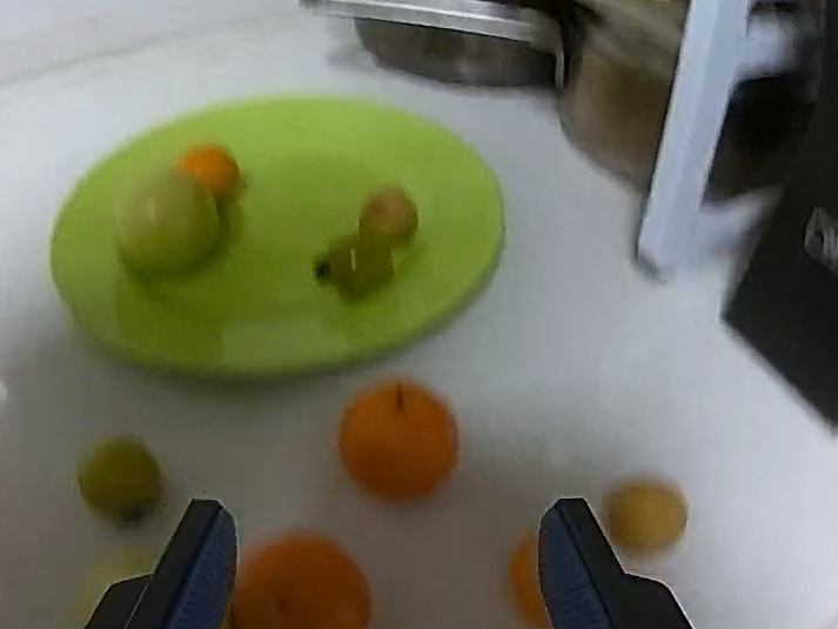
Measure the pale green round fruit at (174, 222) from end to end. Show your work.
True size ≈ 4.9 cm
Edges: (115, 234), (219, 213)
Size in the image = √((219 − 115)² + (234 − 213)²) = 106 px
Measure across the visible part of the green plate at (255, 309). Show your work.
True size ≈ 21.8 cm
Edges: (52, 274), (500, 198)
Size in the image = √((500 − 52)² + (274 − 198)²) = 454 px
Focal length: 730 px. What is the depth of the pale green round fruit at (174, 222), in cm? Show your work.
Distance = focal length × true size / size in the image = 730 × 4.9 / 106 = 33.7 cm
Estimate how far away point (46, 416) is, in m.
0.28
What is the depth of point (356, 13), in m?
0.42
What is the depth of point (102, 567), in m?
0.22
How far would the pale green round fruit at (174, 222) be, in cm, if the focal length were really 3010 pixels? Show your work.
Distance = focal length × true size / size in the image = 3010 × 4.9 / 106 = 139.1 cm
